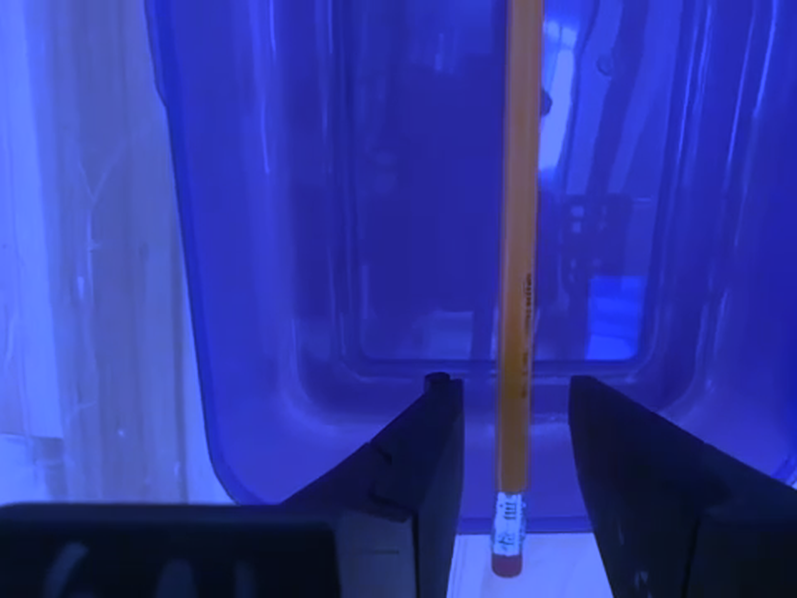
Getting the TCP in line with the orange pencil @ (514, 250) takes 0.00 m left and 0.03 m up.
